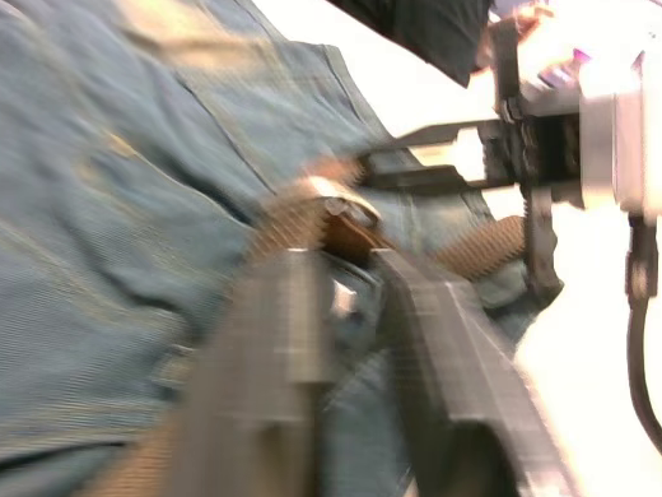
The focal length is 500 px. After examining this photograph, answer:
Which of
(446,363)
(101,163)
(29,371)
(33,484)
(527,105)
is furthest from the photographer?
(101,163)

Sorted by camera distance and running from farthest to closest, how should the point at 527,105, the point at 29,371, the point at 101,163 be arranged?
the point at 101,163, the point at 527,105, the point at 29,371

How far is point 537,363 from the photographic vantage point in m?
0.274

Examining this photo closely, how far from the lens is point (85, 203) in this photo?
0.700ft

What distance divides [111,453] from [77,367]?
32 mm

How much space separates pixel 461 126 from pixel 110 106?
0.185 meters

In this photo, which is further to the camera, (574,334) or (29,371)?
(574,334)

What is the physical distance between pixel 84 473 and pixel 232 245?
4.50 inches

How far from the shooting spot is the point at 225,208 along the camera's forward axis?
250 mm

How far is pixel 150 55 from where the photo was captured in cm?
33.0

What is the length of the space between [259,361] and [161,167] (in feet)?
0.692

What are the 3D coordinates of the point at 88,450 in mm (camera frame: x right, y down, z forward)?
(-70, 58, 141)

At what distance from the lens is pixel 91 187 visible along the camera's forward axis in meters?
0.221

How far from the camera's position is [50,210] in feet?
0.666

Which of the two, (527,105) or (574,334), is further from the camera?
(574,334)

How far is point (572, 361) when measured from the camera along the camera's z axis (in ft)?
0.960

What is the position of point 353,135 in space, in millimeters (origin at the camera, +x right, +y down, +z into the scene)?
(17, -88, 393)

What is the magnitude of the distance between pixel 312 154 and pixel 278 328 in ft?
0.930

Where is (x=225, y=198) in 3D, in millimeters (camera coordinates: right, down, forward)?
(-55, -26, 257)

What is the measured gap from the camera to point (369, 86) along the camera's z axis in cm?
50.7

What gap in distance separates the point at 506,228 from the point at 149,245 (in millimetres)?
162

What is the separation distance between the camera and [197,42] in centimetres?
38.5

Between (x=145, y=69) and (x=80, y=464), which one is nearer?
(x=80, y=464)
